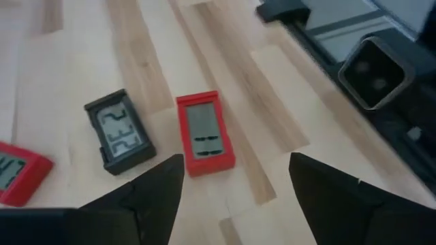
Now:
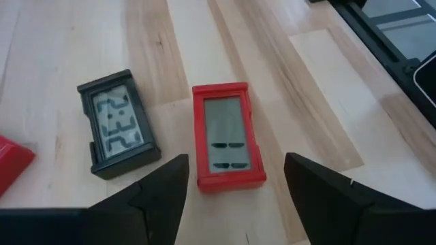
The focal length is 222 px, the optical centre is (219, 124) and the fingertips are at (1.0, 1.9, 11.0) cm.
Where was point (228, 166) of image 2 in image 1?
[208, 154]
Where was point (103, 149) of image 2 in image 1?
[110, 151]
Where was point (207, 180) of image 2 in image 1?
[192, 164]
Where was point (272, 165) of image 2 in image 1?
[241, 149]
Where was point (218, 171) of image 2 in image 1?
[200, 157]
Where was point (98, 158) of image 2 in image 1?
[108, 159]
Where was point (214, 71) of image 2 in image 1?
[191, 84]
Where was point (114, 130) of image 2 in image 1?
[117, 136]
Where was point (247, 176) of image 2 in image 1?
[222, 159]
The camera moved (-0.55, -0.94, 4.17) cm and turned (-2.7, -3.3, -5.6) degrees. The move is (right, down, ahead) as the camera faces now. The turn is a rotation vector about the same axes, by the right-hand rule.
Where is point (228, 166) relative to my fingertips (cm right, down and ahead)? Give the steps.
In image 1: (208, 154)
Lens distortion: small
With the camera's turn undone = (208, 154) rotated by (2.7, 3.3, 5.6) degrees = (218, 143)
Parallax in y = 143 - 166 = -23 px
Pixels from centre = 143 - 124 = 19 px
Depth = (focal length * move down - pixels from centre * move ahead) / parallax = (222 * (-0.94) - 19 * 4.17) / (-23) = (-208.68 - 79.23) / (-23) = -287.91 / (-23) = 12.5 cm
Right of the camera = (x - centre x) * depth / focal length = (228 - 219) * 12.5 / 222 = 0.5 cm
Down from the camera = (y - centre y) * depth / focal length = (166 - 124) * 12.5 / 222 = 2.4 cm
Offset = (right, down, depth) - fingertips = (0.5, 2.4, 12.5) - (1.0, 1.9, 11.0) = (-0.5, 0.5, 1.5) cm
Between the fingers? maybe
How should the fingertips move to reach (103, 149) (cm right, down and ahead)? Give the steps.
In image 1: (110, 151)
Lens distortion: small
With the camera's turn undone = (110, 151) rotated by (2.7, 3.3, 5.6) degrees = (124, 130)
Parallax in x = 124 - 103 = 21 px
Pixels from centre = 124 - 219 = -95 px
Depth = (focal length * move right - pixels from centre * move ahead) / parallax = (222 * (-0.55) - (-95) * 4.17) / 21 = (-122.1 - (-396.15)) / 21 = 274.05 / 21 = 13.1 cm
Right of the camera = (x - centre x) * depth / focal length = (103 - 219) * 13.1 / 222 = -6.8 cm
Down from the camera = (y - centre y) * depth / focal length = (149 - 124) * 13.1 / 222 = 1.5 cm
Offset = (right, down, depth) - fingertips = (-6.8, 1.5, 13.1) - (1.0, 1.9, 11.0) = (-7.8, -0.4, 2.1) cm
Between the fingers? no
